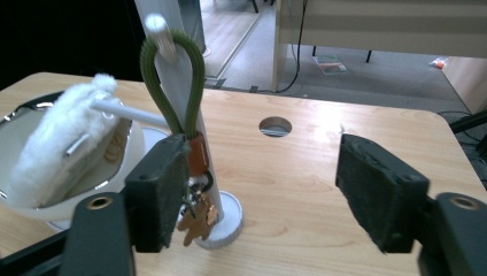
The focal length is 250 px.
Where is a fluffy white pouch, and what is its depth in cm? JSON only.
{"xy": [54, 150], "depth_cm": 17.5}
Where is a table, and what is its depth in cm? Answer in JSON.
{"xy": [275, 125], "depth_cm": 39.9}
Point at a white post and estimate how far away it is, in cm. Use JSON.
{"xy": [175, 104], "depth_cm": 14.4}
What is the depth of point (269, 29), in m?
2.47
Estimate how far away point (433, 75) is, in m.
1.70
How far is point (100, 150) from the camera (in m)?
0.24
